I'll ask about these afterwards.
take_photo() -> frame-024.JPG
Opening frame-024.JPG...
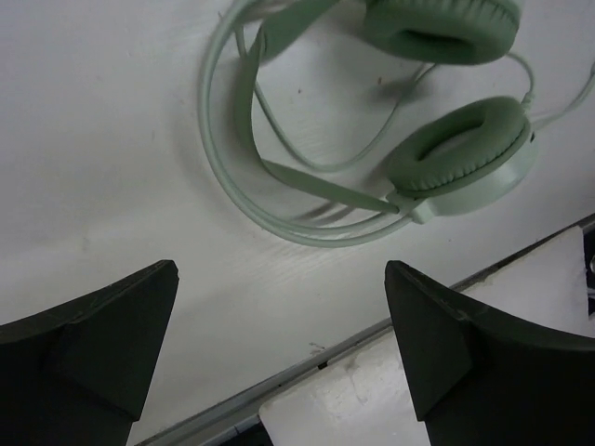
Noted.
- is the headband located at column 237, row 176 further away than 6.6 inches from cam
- yes
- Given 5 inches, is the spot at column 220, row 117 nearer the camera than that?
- no
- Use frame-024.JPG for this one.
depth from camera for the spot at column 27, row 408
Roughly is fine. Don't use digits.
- three inches
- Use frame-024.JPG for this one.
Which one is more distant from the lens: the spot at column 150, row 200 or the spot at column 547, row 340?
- the spot at column 150, row 200
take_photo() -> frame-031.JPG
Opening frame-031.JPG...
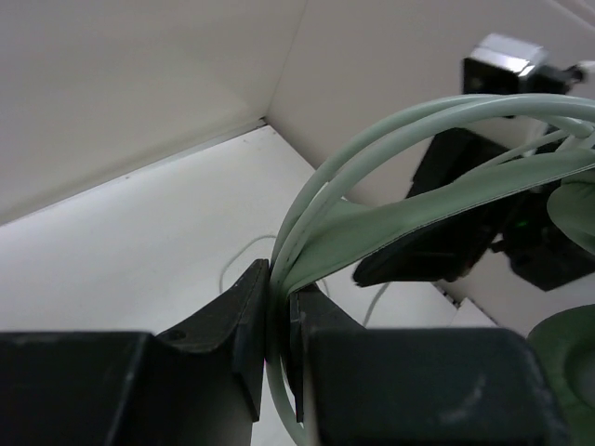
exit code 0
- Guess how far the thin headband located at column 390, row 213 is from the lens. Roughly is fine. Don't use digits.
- five inches
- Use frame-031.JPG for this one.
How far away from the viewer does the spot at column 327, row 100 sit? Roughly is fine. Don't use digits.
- thirty-five inches
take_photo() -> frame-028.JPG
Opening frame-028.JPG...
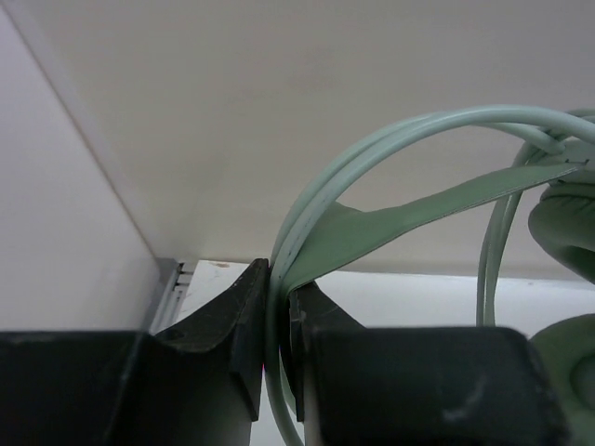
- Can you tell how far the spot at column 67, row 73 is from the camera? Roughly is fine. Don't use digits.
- nineteen inches
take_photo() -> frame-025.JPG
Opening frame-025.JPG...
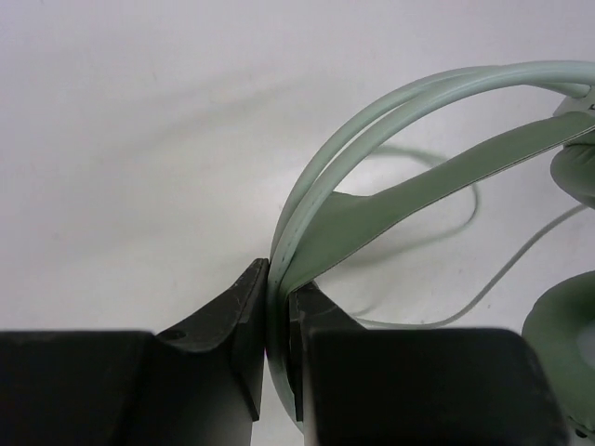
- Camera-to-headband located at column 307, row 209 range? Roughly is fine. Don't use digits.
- five inches
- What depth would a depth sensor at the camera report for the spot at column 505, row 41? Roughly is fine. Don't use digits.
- sixteen inches
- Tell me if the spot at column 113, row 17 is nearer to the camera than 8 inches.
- no
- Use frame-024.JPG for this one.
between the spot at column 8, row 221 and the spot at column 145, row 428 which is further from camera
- the spot at column 145, row 428
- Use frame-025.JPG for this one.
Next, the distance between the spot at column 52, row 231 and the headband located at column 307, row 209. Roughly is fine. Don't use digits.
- thirteen inches
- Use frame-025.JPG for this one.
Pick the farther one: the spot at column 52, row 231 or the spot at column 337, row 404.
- the spot at column 52, row 231
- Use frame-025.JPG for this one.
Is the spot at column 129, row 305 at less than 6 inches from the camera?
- no
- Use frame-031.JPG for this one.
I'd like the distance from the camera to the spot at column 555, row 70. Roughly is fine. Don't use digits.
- nine inches
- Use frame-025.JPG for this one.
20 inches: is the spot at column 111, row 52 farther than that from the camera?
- no
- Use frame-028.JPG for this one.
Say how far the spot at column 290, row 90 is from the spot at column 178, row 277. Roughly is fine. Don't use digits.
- twenty inches
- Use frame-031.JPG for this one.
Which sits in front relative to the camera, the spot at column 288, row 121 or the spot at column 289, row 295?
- the spot at column 289, row 295
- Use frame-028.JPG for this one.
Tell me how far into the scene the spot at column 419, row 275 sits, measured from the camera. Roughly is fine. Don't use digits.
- twenty-eight inches
